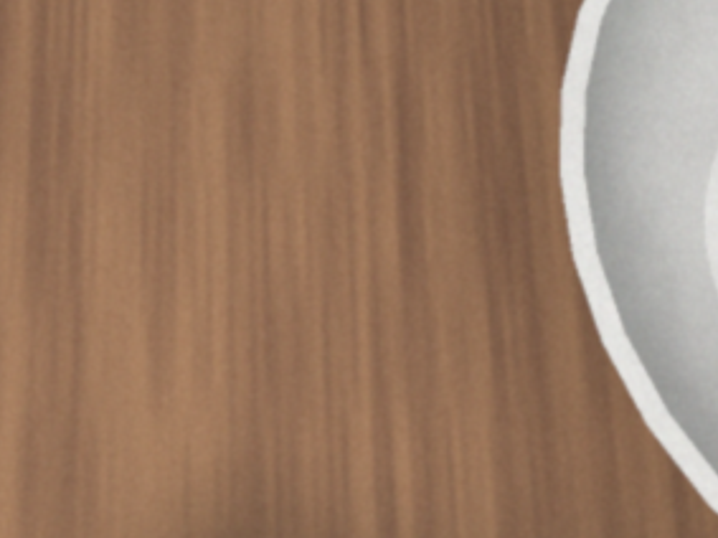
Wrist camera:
pixel (496, 277) to pixel (523, 379) dist (cm) = 1.7
distance from camera to pixel (247, 308) (cm) = 17.4
pixel (523, 379) depth value (cm) = 17.3
pixel (496, 277) depth value (cm) = 17.7
pixel (625, 216) depth (from camera) (cm) = 16.0
